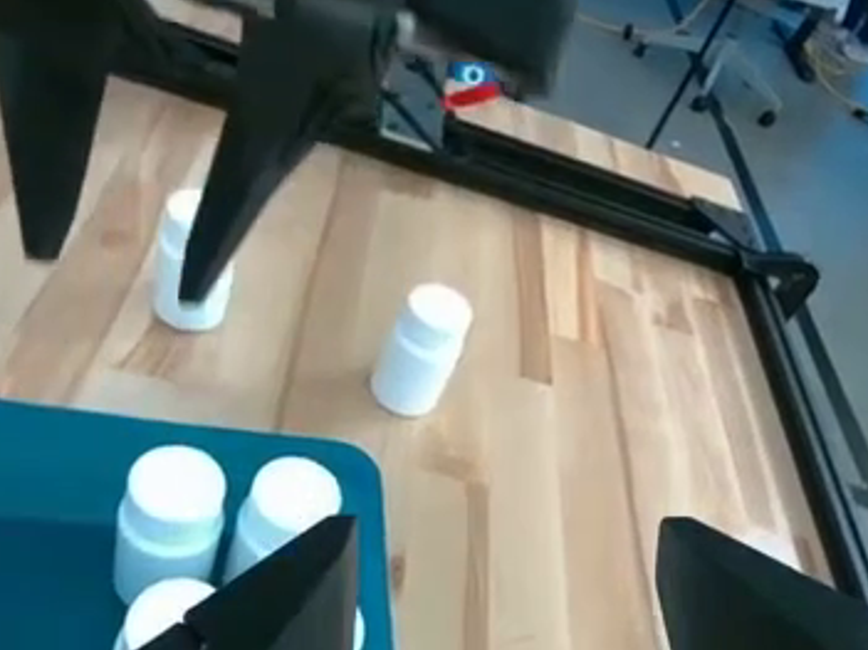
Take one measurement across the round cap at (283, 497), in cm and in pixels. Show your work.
True size ≈ 3.9 cm
Opposite edges: (242, 522), (328, 472)
Apparent size = √((328 - 242)² + (522 - 472)²) = 99 px
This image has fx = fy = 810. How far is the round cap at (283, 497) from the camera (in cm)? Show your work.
Depth = focal length · true size / apparent size = 810 · 3.9 / 99 = 31.9 cm
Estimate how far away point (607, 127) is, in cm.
293.1
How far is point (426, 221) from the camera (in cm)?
60.6
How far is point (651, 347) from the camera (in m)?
0.597
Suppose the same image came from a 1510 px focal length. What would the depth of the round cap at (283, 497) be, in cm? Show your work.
Depth = focal length · true size / apparent size = 1510 · 3.9 / 99 = 59.5 cm
